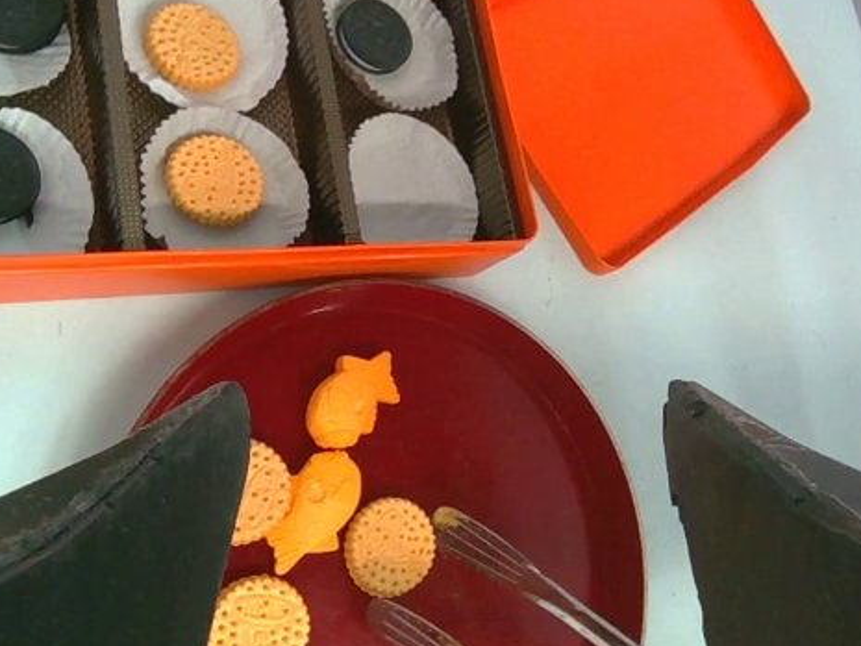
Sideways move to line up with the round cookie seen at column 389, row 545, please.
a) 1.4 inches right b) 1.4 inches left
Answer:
b
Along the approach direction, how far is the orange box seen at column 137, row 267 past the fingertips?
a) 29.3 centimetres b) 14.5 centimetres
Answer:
b
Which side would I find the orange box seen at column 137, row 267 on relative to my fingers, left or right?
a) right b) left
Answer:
b
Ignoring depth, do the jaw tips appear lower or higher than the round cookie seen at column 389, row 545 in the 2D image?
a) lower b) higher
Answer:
b
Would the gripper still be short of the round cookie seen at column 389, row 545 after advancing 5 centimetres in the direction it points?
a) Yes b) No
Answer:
a
